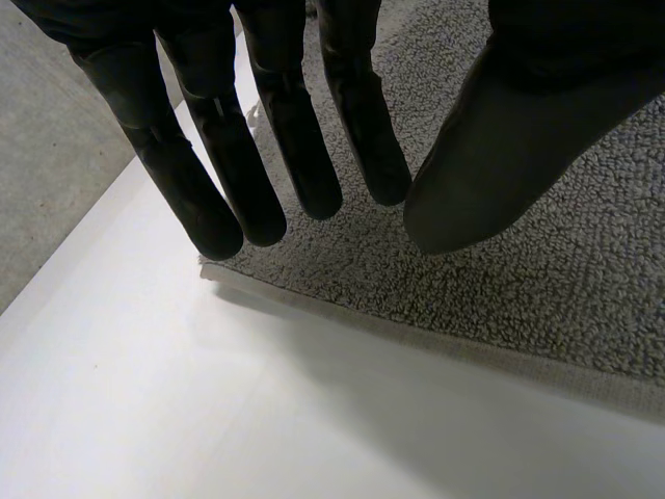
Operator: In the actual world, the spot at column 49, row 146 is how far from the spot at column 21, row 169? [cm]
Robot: 4.8
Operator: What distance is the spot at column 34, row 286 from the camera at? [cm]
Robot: 53.5
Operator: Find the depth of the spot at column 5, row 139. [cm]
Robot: 52.9
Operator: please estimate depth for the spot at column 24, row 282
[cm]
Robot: 56.2
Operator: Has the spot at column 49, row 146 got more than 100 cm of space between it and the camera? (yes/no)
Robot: No.
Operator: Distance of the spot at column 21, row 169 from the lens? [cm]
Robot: 54.4
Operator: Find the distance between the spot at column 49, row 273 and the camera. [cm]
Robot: 52.8
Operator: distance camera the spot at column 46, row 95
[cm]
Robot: 55.0
